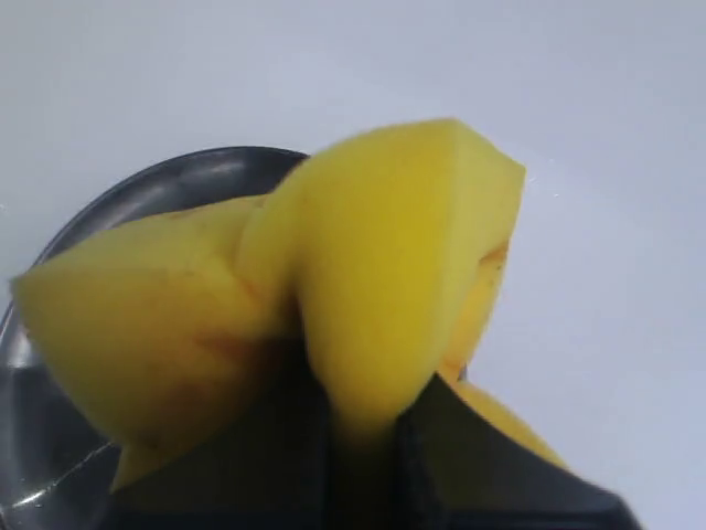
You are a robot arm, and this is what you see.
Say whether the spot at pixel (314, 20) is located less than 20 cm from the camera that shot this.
no
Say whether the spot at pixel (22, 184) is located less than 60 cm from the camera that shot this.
yes
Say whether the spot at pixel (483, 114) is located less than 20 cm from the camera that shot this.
no
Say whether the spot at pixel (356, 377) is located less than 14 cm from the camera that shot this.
yes
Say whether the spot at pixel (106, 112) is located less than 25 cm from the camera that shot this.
no
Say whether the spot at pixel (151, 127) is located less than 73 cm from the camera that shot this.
yes
